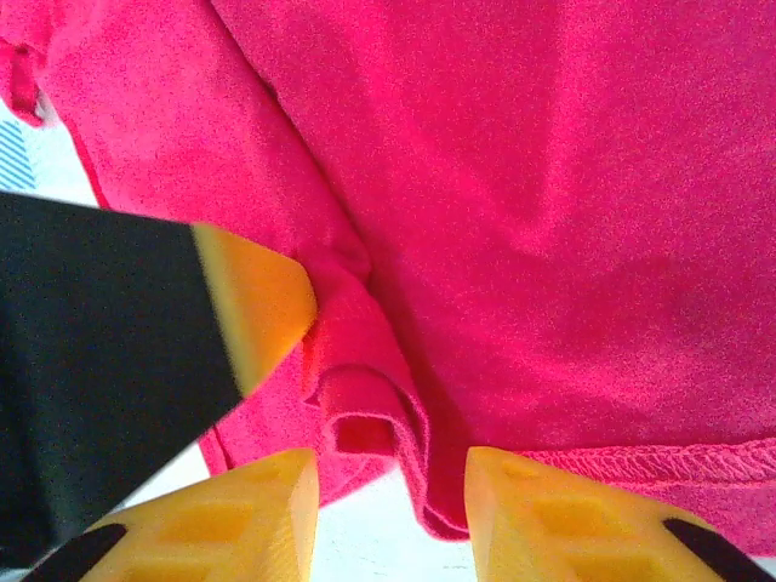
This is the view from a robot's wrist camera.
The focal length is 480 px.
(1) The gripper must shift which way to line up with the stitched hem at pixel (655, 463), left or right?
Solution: right
